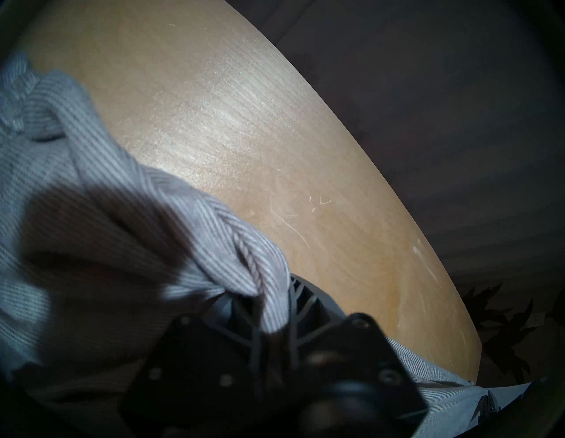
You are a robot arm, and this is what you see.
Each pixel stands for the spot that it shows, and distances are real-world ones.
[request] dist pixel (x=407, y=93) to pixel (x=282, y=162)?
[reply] 25.5 inches
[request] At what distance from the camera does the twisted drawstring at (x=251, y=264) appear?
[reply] 3.8 inches
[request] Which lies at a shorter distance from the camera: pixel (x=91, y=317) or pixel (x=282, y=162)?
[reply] pixel (x=91, y=317)
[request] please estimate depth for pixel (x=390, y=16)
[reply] 17.2 inches
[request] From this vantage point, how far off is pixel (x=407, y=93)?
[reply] 22.7 inches
